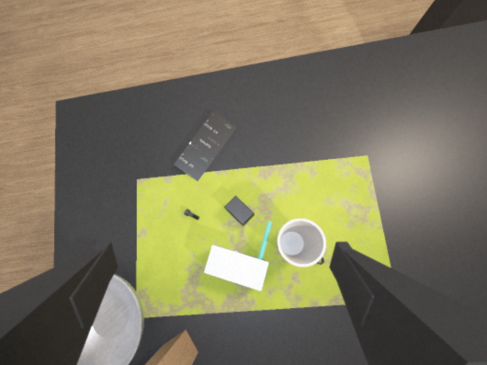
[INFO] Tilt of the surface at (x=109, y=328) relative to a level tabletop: 0°
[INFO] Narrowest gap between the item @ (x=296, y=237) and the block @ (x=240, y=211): 0.054 meters
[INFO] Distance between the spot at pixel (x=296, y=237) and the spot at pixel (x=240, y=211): 0.109 meters
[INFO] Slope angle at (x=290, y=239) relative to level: 0°
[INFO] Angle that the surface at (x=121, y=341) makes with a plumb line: 55°
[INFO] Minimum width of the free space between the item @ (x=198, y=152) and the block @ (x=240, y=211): 0.076 meters
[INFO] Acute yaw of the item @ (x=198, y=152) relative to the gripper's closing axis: 56°
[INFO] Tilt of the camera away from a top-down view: 15°
